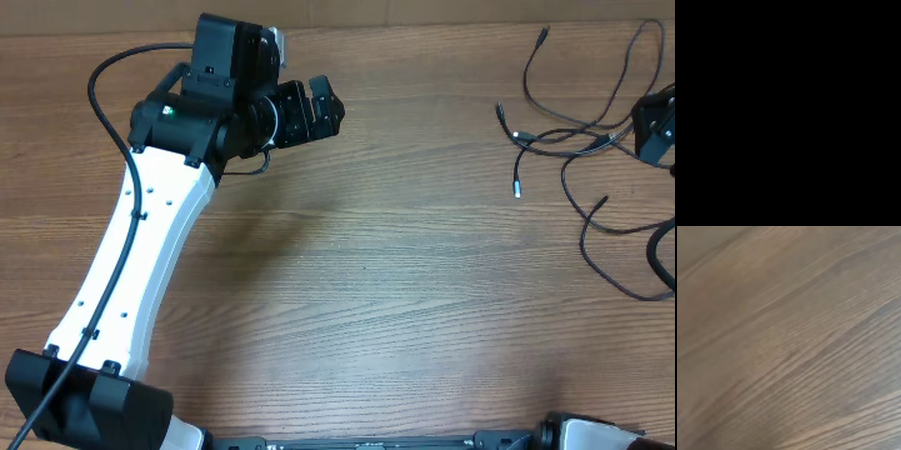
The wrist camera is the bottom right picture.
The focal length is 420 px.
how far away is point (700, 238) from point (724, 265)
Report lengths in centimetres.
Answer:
6.1 centimetres
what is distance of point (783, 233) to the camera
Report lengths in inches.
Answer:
28.4 inches
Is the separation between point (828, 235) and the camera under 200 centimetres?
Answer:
Yes
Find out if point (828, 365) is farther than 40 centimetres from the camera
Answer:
Yes
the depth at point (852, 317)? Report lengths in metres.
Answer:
0.611 metres
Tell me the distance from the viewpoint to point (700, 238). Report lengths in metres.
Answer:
0.772 metres
